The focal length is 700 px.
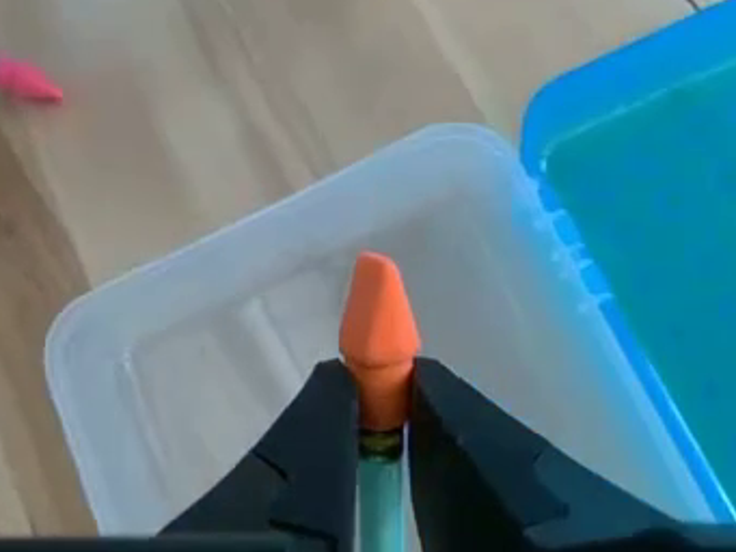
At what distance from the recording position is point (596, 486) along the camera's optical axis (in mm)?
70

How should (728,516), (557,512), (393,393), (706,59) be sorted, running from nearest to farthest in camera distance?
(557,512) → (393,393) → (728,516) → (706,59)

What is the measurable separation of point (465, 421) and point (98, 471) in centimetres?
15.4

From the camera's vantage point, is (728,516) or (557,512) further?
(728,516)

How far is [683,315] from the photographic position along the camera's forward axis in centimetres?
20.4

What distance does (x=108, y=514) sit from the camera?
199 millimetres

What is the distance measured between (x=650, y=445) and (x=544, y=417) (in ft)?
0.093

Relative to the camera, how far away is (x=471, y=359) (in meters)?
0.203

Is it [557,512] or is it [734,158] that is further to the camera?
[734,158]

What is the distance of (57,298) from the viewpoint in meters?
0.214

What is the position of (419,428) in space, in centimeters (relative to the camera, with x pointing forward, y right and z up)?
(8.9, 0.6, -1.9)

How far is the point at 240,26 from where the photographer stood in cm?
23.1

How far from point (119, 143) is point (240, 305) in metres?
0.069

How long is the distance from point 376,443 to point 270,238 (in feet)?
0.407

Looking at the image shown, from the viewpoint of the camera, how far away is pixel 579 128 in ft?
0.704

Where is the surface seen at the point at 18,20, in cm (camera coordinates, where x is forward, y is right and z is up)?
(23.5, -12.2, 8.9)

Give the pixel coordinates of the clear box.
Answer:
(180, 382)

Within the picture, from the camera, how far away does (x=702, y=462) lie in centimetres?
19.5

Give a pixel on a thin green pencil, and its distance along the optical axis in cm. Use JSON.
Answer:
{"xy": [374, 507], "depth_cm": 10.1}
